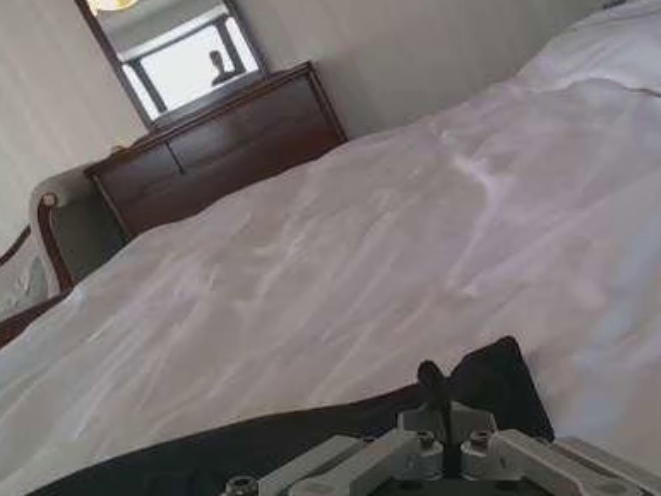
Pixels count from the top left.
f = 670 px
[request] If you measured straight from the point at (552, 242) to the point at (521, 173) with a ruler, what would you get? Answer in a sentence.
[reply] It comes to 8.1 inches.
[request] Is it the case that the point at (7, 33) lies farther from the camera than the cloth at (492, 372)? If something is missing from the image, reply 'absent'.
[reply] Yes
